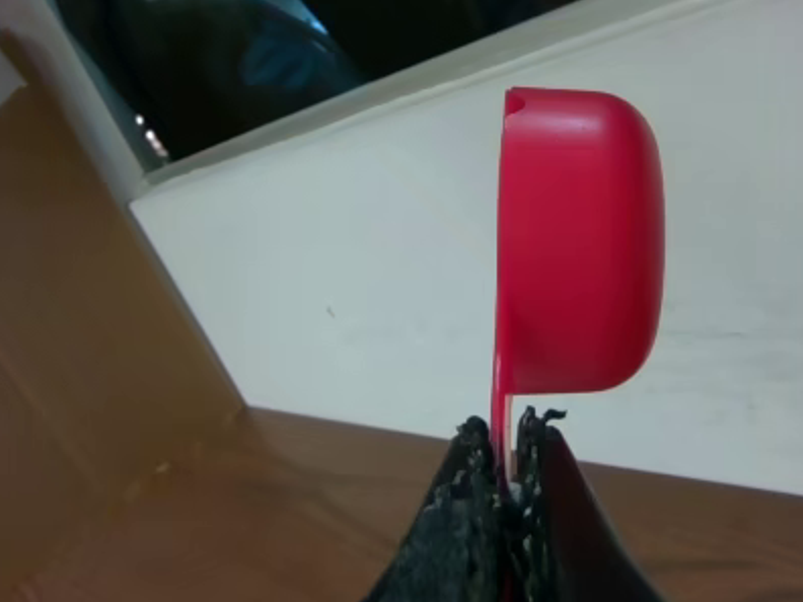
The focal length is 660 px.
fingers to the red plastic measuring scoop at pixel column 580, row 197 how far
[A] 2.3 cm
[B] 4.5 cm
B
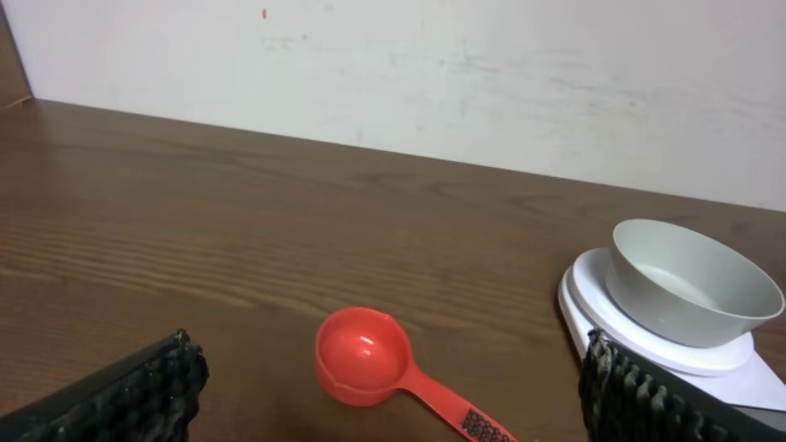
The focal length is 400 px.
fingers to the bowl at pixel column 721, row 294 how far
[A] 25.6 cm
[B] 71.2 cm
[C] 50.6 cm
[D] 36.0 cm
D
